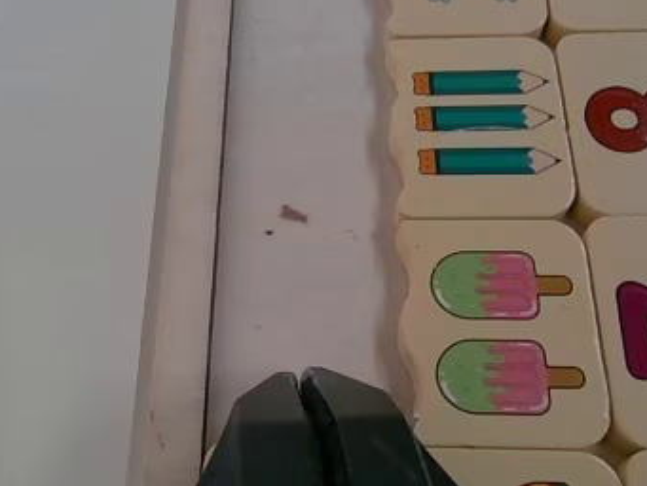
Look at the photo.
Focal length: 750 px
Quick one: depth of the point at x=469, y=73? Looks like 13.0 cm.
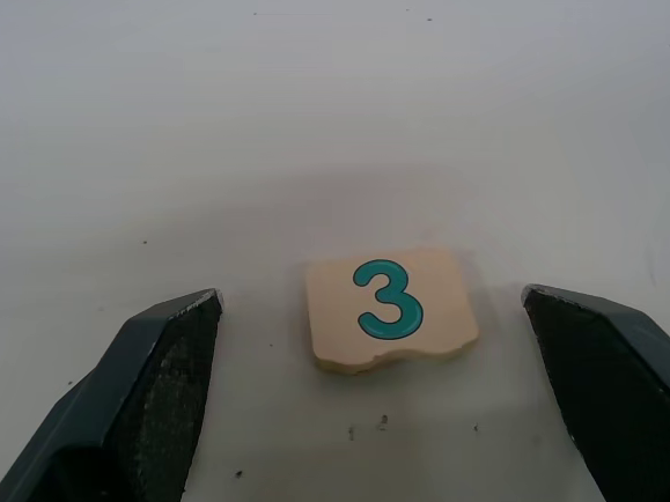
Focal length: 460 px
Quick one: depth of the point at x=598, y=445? Looks like 7.4 cm.
